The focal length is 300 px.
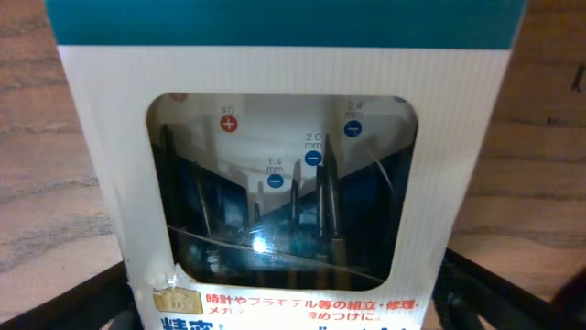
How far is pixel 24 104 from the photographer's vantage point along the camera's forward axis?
0.07m

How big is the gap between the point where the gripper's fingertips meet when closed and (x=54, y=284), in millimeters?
82

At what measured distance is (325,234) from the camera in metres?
0.07

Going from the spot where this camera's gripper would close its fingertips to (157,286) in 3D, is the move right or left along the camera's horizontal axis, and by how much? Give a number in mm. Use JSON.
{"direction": "left", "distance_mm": 32}

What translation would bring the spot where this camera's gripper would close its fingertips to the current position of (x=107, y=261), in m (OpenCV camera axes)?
(-0.060, -0.003, 0.002)

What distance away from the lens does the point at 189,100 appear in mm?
68

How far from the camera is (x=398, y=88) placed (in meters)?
0.05

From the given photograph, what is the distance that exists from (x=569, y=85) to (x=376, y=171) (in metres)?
0.05

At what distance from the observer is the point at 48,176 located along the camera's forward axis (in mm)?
84

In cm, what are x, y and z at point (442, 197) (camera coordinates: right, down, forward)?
(3.1, 0.7, 6.0)

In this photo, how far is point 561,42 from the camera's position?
68mm

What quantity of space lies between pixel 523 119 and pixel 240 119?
0.07 m

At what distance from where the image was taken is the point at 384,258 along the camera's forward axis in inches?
2.70

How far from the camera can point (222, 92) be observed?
0.167 feet

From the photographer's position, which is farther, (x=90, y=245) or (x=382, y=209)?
(x=90, y=245)

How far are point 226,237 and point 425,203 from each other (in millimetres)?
45

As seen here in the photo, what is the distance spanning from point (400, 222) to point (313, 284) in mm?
25

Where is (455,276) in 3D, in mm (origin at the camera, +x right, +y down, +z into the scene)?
(45, 31, 81)

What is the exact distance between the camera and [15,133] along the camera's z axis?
0.258 ft

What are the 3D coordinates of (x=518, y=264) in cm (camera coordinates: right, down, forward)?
(7.4, 3.3, 9.6)

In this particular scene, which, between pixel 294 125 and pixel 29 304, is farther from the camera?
pixel 29 304

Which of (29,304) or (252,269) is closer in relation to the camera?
(252,269)

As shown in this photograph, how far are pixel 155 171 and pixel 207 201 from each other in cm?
1.7

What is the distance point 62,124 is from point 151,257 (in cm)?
4.4
